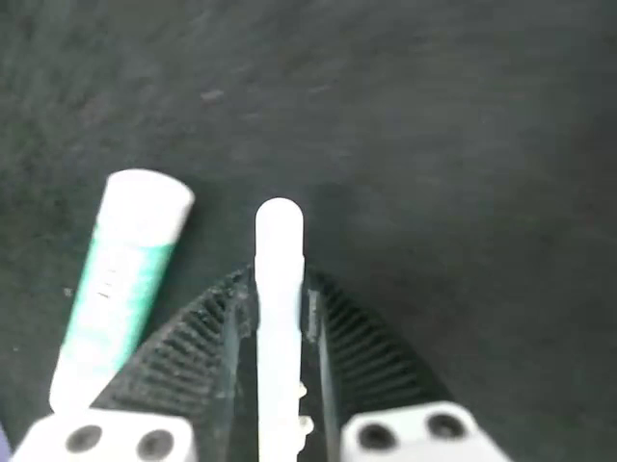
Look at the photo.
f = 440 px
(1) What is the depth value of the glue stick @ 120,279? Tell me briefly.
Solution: Maybe 0.124 meters.
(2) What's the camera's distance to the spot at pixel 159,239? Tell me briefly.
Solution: Roughly 0.123 meters from the viewpoint.
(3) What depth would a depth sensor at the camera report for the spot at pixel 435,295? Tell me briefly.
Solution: The depth is 0.138 meters.
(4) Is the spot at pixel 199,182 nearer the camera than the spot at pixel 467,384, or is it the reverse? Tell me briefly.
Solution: the spot at pixel 199,182
